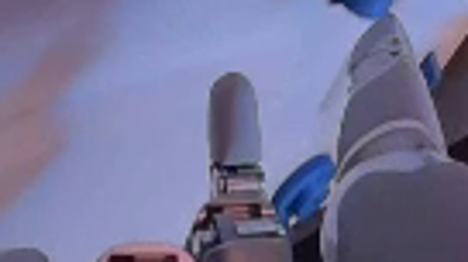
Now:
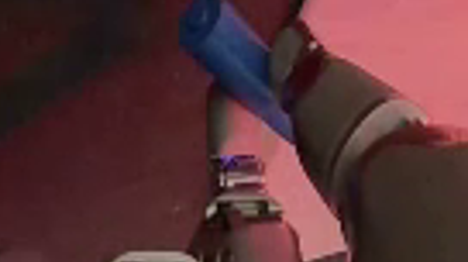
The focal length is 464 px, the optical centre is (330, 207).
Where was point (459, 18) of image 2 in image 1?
[168, 30]
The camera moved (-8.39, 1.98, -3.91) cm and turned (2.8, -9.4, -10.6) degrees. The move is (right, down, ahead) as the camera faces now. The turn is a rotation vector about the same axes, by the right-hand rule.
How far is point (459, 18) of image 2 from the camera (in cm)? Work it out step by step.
Same point in image 1: (168, 30)
Lens distortion: too large to triangulate
Depth ≈ 20.9 cm
